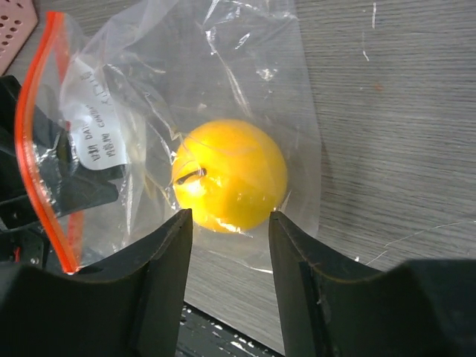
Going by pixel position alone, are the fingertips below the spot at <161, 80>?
Yes.

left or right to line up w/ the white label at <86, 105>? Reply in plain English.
Looks like left.

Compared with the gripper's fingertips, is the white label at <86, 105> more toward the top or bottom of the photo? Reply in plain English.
The white label at <86, 105> is nearer the top of the photo than the gripper's fingertips.

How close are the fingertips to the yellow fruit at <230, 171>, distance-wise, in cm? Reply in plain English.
About 3.8 cm.

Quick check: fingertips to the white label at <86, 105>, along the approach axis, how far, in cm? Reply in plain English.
The white label at <86, 105> is 9.1 cm ahead.

